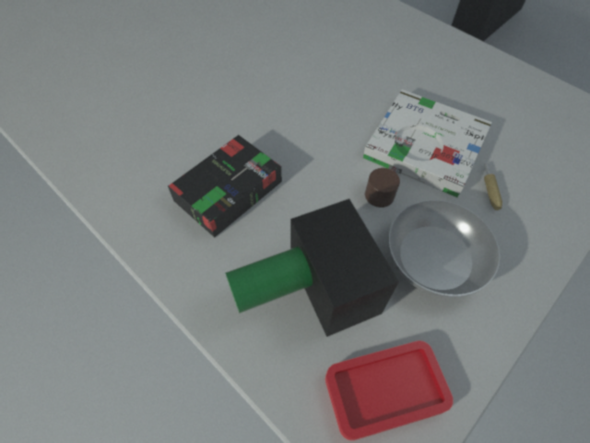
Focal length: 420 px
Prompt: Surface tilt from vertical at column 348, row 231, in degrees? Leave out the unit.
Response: 90

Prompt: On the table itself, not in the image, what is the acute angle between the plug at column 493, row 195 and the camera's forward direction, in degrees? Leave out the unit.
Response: 1

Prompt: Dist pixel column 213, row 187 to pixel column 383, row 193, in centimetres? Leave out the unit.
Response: 16.2

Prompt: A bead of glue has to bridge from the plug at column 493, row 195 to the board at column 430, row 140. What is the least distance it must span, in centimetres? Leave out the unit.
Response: 1.0

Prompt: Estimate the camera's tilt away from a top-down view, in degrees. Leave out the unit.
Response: 32

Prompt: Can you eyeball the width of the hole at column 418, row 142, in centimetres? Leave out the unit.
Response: 5.1

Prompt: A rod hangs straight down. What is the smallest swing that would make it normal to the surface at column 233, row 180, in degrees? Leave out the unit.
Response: 0

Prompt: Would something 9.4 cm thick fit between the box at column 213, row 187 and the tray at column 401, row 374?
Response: yes

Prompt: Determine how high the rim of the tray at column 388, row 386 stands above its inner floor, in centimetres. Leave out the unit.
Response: 0.8

